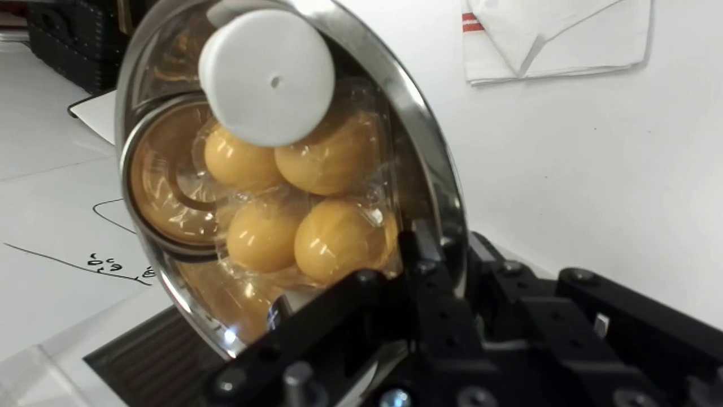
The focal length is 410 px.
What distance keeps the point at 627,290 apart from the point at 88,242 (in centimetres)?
94.3

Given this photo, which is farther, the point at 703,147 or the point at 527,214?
the point at 527,214

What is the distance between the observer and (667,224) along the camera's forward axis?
54.2 centimetres

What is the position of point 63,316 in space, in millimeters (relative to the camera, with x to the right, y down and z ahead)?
(-490, 186, 683)

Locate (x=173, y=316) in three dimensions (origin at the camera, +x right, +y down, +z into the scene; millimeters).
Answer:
(-173, 103, 380)

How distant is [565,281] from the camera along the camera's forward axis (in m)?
0.120

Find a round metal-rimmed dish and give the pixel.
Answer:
(170, 175)

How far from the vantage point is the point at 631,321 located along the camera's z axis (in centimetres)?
10.4

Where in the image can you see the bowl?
(419, 113)

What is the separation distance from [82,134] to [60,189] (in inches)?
10.68

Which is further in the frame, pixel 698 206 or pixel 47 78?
pixel 47 78

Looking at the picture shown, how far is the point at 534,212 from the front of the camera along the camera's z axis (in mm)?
625

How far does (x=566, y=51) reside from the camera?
1.772 feet

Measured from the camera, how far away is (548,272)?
63.1 cm

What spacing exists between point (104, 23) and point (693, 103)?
54.70 inches

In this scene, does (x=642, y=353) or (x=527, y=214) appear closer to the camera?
(x=642, y=353)

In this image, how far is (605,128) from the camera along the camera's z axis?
545 millimetres

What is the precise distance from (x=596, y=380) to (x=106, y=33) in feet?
4.863

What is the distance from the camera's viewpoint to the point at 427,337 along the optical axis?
0.299 feet
